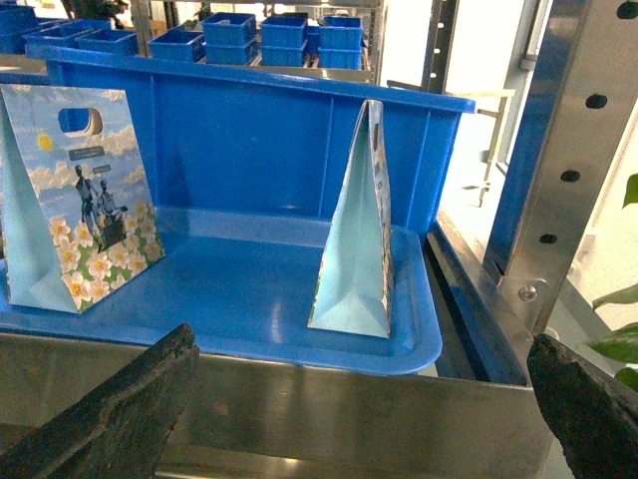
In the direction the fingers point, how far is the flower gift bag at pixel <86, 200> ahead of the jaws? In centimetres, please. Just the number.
20.2

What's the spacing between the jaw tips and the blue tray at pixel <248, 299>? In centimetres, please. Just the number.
23.7

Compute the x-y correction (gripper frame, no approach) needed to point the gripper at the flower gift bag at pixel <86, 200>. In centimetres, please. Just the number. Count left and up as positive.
(+19.5, -5.1)

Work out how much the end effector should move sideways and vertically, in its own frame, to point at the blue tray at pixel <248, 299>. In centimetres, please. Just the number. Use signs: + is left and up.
(+7.4, -13.1)

